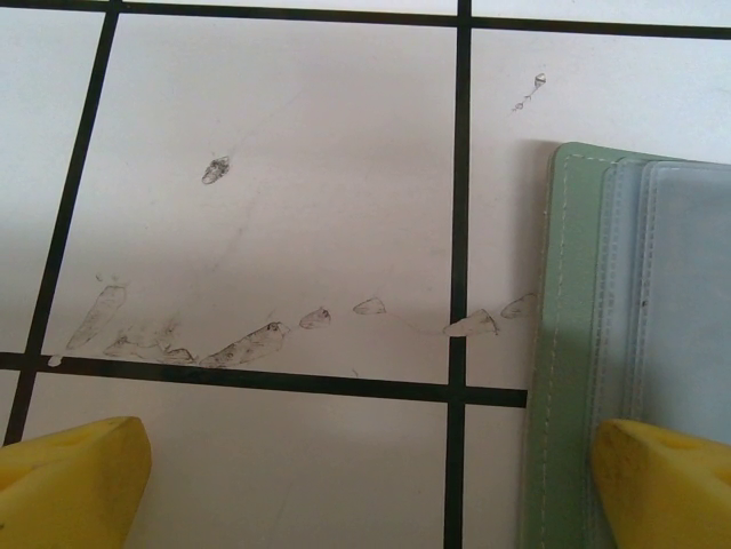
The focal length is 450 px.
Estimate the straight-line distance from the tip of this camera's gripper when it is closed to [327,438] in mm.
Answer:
12

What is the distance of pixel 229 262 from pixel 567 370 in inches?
3.27

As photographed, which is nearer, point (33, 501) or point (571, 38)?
point (33, 501)

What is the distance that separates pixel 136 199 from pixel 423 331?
0.260 ft

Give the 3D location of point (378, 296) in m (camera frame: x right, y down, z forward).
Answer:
(0.004, 0.005, 0.107)

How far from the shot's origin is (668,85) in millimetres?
119

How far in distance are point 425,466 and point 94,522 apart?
0.210 ft

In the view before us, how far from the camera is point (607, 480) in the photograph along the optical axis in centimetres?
8.9

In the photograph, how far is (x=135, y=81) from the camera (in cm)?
12.2

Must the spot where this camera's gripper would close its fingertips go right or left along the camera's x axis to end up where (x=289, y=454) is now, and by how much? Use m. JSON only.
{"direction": "left", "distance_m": 0.018}

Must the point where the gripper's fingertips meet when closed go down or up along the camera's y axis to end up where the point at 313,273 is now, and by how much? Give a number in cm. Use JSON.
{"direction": "up", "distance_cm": 3.5}

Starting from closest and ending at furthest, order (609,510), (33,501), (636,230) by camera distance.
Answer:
(33,501)
(609,510)
(636,230)

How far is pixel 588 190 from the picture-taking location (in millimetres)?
112

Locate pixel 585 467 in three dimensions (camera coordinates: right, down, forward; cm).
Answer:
(4.8, 4.1, 9.6)

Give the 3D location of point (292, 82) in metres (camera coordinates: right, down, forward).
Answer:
(-0.019, -0.052, 0.121)

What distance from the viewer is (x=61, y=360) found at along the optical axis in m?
0.106

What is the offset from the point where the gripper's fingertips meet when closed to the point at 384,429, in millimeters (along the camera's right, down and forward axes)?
(3, 0, 7)

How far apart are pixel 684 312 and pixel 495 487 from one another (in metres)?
0.060

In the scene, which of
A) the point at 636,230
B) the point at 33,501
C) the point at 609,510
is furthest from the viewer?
the point at 636,230

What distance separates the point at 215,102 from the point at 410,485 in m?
0.107

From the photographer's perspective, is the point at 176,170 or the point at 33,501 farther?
the point at 176,170

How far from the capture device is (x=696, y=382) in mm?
101

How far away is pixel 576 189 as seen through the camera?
112mm

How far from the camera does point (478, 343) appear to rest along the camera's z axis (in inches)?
4.11

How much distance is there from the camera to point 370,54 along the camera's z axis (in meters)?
0.123

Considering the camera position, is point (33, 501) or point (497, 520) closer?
point (33, 501)

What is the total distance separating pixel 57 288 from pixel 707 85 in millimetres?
175
